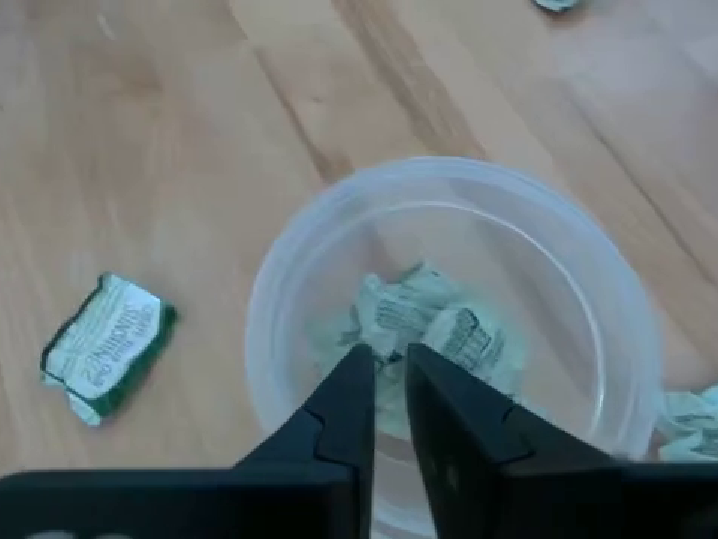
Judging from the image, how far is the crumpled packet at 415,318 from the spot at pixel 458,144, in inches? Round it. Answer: About 4 in
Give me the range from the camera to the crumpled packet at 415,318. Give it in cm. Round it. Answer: About 15 cm
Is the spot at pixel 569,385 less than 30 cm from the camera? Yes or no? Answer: Yes
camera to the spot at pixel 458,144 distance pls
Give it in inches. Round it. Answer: About 8 in
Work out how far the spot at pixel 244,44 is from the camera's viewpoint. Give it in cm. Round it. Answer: About 23 cm
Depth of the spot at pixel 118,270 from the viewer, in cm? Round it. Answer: About 18 cm
